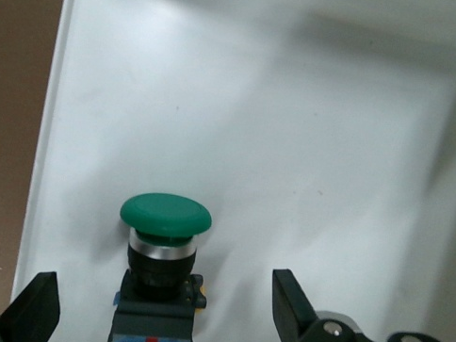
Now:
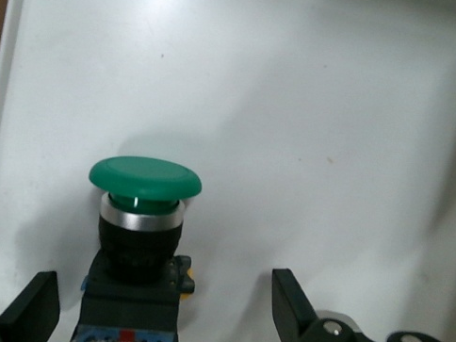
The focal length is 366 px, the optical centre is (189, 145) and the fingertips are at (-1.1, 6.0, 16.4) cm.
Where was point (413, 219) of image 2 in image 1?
[392, 242]
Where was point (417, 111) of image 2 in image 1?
[396, 149]
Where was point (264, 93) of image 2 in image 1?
[263, 138]
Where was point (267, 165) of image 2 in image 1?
[266, 197]
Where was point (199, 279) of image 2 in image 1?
[210, 293]
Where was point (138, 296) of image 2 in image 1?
[160, 310]
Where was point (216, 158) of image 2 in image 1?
[223, 192]
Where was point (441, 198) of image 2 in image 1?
[416, 224]
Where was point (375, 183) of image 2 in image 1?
[359, 211]
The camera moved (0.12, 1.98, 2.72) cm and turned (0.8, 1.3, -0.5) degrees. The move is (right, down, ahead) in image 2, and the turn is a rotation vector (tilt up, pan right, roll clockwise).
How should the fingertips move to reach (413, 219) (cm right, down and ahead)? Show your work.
In image 1: (392, 242)
Lens distortion: small
Corrected for the turn = (392, 242) rotated by (-0.8, -1.3, 0.5) degrees = (381, 248)
Disparity in x = 381 - 413 = -32 px
Pixels from centre = 381 - 189 = 192 px
Depth = (focal length * move right - pixels from centre * move ahead) / disparity = (366 * 0.12 - 192 * 2.72) / (-32) = (43.92 - 522.24) / (-32) = -478.32 / (-32) = 14.9 cm
Right of the camera = (x - centre x) * depth / focal length = (413 - 189) * 14.9 / 366 = 9.1 cm
Down from the camera = (y - centre y) * depth / focal length = (219 - 145) * 14.9 / 366 = 3.0 cm
Offset = (right, down, depth) - fingertips = (9.1, 3.0, 14.9) - (-1.1, 6.0, 16.4) = (10.2, -3.0, -1.5) cm
If I closed now, would that point be between the fingertips? no
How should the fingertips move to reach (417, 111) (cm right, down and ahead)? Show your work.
In image 1: (396, 149)
Lens distortion: small
Corrected for the turn = (396, 149) rotated by (-0.8, -1.3, 0.5) degrees = (385, 156)
Disparity in y = 156 - 111 = 45 px
Pixels from centre = 156 - 145 = 11 px
Depth = (focal length * move down - pixels from centre * move ahead) / disparity = (366 * 1.98 - 11 * 2.72) / 45 = (724.68 - 29.92) / 45 = 694.76 / 45 = 15.4 cm
Right of the camera = (x - centre x) * depth / focal length = (417 - 189) * 15.4 / 366 = 9.6 cm
Down from the camera = (y - centre y) * depth / focal length = (111 - 145) * 15.4 / 366 = -1.4 cm
Offset = (right, down, depth) - fingertips = (9.6, -1.4, 15.4) - (-1.1, 6.0, 16.4) = (10.7, -7.4, -1.0) cm
If I closed now, would that point be between the fingertips? no
